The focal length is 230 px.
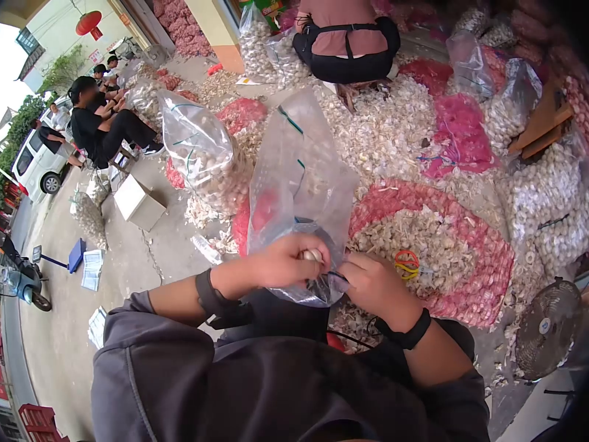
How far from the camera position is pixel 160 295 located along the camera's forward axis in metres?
0.289

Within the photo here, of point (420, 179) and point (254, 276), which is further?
point (420, 179)

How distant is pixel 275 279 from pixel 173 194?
51.19 inches

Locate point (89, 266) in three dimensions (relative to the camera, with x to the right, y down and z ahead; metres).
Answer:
(-2.120, 0.488, 1.592)

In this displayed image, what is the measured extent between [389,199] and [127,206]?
1.393m

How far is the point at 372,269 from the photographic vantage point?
30.2cm

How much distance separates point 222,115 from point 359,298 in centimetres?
159.0

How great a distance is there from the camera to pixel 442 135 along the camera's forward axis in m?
0.988

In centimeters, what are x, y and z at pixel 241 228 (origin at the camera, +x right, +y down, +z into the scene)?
(-24.0, 3.3, 100.7)

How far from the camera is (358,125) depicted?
113.8 centimetres

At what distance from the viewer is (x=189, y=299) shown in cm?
28.6

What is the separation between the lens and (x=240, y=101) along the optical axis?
151.3 centimetres

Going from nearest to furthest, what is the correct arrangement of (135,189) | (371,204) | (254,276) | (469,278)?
(254,276)
(469,278)
(371,204)
(135,189)

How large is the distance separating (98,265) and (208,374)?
7.554 ft

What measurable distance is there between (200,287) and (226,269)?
0.045 m

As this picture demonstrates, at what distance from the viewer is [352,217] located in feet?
2.858

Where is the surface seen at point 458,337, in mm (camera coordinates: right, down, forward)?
(358, 247, 343)

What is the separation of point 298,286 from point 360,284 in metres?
0.094

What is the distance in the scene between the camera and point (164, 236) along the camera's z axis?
117.6 centimetres

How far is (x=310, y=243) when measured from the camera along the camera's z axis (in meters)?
0.325

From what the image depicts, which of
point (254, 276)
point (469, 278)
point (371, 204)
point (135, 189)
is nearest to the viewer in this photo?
point (254, 276)

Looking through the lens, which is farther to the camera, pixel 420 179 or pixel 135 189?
pixel 135 189

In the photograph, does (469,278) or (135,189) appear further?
(135,189)
